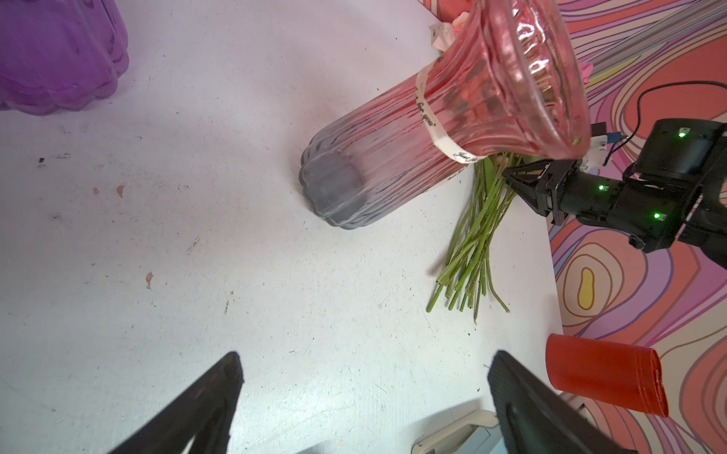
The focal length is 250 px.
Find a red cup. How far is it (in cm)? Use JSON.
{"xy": [612, 372], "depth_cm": 45.2}
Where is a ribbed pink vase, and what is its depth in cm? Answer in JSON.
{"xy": [503, 93], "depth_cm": 10.7}
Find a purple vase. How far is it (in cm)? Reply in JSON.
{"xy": [64, 40], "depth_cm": 14.3}
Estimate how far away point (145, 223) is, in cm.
18.9
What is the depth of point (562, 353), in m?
0.516
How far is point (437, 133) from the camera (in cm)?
14.9
